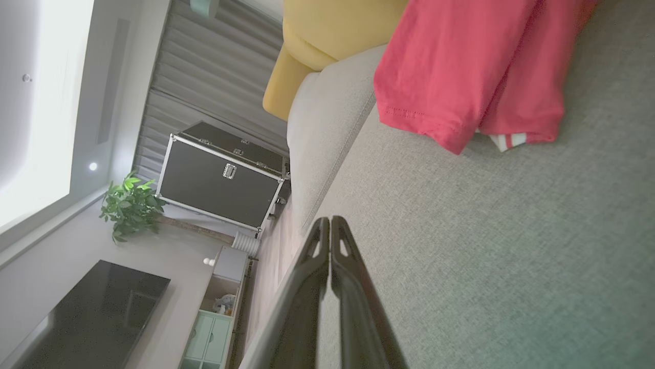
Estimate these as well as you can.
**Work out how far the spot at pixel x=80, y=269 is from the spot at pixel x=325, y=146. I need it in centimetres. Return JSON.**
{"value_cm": 308.0}

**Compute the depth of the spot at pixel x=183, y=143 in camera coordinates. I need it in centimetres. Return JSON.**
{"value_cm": 245.6}

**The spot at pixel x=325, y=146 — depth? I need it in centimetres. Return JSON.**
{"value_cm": 66.2}

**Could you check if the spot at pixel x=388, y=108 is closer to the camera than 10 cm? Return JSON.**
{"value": false}

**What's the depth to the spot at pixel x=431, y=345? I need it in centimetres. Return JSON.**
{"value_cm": 15.2}

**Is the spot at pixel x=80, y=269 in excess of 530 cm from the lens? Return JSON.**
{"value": false}

